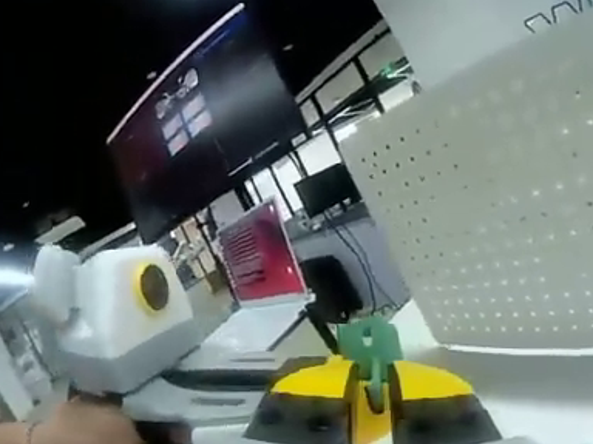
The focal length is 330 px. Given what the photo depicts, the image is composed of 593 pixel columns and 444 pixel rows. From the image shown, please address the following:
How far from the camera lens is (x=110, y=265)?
0.13 meters

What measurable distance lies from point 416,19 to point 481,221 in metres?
2.84

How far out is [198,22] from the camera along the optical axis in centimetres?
227.2

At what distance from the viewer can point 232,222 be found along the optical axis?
905mm

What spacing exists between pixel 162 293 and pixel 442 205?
31.8cm

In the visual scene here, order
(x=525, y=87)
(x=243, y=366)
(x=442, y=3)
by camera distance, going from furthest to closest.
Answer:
(x=442, y=3), (x=525, y=87), (x=243, y=366)

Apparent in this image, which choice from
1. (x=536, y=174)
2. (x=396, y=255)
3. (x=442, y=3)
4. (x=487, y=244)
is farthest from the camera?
(x=442, y=3)

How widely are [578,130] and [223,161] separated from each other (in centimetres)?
65.1

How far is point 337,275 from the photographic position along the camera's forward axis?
8.615 ft

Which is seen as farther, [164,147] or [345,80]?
[345,80]

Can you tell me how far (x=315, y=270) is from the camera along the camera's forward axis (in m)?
2.67

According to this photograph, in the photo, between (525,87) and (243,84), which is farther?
(243,84)

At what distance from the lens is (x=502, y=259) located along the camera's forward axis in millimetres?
317

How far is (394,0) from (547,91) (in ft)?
9.88

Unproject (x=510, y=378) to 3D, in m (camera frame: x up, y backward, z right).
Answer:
(-0.212, -0.322, 0.264)

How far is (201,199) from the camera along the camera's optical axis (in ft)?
2.50

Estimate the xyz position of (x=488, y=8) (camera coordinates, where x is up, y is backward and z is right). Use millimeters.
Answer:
(1749, -1872, 1446)

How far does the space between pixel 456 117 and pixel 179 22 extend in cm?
264.0

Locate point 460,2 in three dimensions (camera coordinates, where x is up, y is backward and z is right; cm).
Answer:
(184.9, -200.3, 126.0)

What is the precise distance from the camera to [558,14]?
1.47 meters

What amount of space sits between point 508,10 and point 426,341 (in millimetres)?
2646

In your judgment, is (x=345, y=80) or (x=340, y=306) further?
(x=345, y=80)

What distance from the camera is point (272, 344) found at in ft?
2.07
